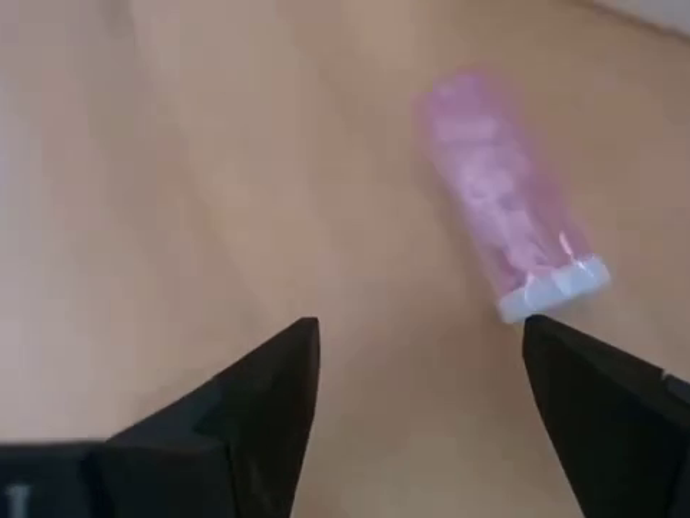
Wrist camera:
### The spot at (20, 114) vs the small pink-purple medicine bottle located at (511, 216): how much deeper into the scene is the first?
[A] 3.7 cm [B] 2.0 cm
A

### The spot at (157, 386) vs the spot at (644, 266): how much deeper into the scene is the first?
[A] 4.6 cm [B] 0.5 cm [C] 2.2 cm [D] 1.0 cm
C

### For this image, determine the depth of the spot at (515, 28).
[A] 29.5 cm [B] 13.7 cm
B

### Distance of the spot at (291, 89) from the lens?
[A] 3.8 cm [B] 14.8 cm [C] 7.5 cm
B

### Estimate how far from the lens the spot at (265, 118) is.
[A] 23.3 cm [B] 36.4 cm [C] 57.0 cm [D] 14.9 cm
D

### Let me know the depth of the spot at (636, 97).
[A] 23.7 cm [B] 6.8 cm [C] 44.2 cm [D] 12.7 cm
D

